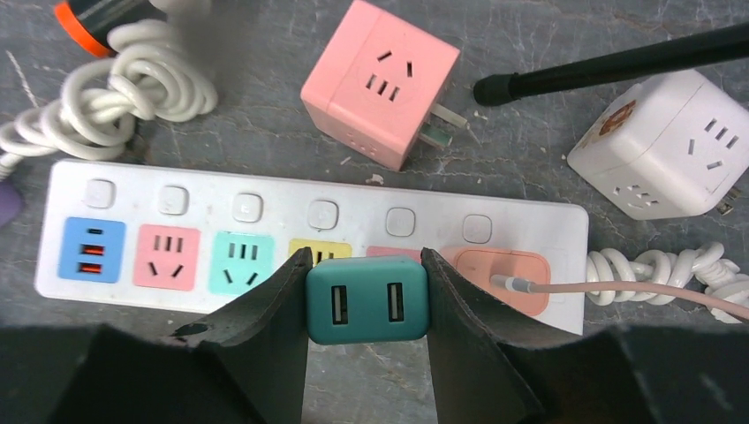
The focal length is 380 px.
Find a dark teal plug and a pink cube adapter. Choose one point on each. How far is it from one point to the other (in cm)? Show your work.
Dark teal plug: pixel (367, 291), depth ≈ 11.8 cm
Pink cube adapter: pixel (373, 87), depth ≈ 18.2 cm
Gap across the image ≈ 8.4 cm
Depth gap = 18.2 - 11.8 = 6.4 cm
Total distance = √(gap across the image² + depth gap²) = √(8.4² + 6.4²) = 10.6 cm
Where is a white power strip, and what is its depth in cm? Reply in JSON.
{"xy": [164, 238], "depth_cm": 20.7}
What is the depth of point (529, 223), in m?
0.205
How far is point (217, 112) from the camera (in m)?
0.244
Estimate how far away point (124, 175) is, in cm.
21.0
